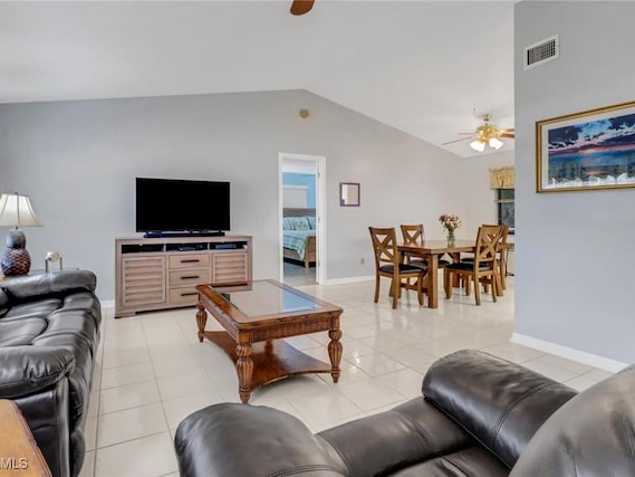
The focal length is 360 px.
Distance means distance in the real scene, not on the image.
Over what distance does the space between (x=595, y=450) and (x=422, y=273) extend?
4.05 metres

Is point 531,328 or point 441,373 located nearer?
point 441,373

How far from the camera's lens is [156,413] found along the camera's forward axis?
80.2 inches

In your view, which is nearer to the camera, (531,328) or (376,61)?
(531,328)

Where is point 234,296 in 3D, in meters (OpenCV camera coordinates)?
(-0.67, 0.47, 2.86)

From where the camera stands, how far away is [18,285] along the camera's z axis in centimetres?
259

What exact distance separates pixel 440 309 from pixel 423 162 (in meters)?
3.50

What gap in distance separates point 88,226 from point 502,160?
23.2ft

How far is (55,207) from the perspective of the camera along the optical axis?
4075mm

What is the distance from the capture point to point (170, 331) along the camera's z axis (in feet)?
11.5

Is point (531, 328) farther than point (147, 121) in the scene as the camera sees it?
No

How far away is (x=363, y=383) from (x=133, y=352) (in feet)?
6.28

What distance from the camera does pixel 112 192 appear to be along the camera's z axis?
4.33 meters

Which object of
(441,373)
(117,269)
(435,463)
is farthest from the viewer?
(117,269)

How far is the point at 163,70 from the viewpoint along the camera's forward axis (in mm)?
3735

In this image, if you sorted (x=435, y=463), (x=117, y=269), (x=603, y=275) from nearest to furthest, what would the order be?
(x=435, y=463)
(x=603, y=275)
(x=117, y=269)

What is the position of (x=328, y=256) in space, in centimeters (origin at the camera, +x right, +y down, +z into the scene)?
(18, 30, 596)

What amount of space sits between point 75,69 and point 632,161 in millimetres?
4621

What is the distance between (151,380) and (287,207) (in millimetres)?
8270

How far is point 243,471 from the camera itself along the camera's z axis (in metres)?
0.69

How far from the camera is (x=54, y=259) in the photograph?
3.06 m

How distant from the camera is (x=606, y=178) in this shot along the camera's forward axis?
2.67 metres

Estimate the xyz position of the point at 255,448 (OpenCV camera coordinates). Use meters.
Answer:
(-0.13, 0.44, 0.75)
